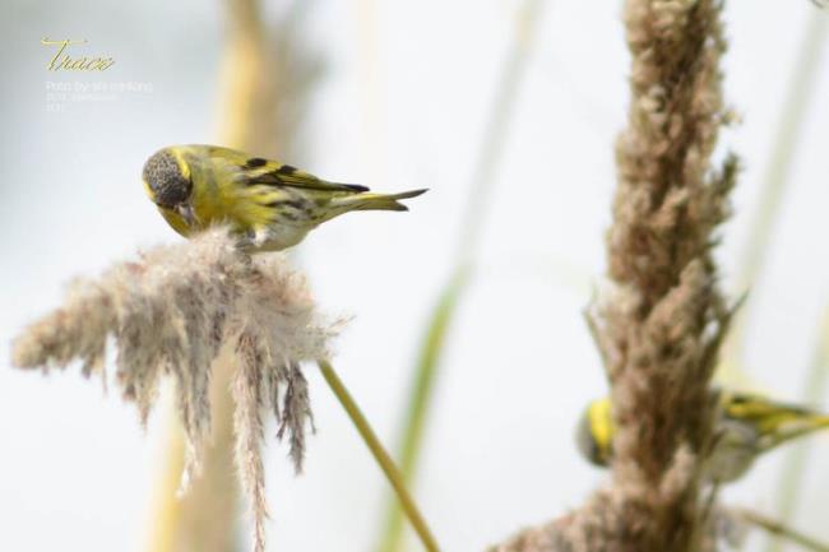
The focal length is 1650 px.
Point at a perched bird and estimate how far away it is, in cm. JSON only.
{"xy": [250, 196], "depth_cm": 65.6}
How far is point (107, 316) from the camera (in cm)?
42.6
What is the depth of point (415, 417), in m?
0.573
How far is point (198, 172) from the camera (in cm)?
64.1
